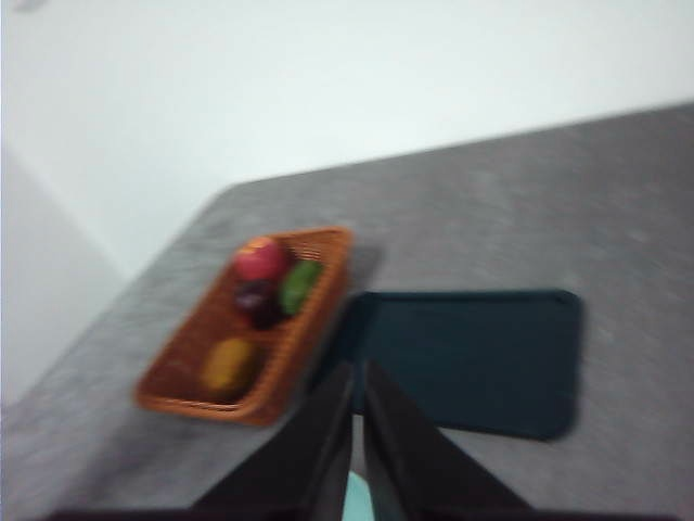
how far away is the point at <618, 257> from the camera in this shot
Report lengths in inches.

20.0 inches or so.

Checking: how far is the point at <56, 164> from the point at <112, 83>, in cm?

36.9 centimeters or so.

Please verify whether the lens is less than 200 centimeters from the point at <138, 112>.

Yep.

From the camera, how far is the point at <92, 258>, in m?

1.413 meters.

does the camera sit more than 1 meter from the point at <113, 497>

Nope.

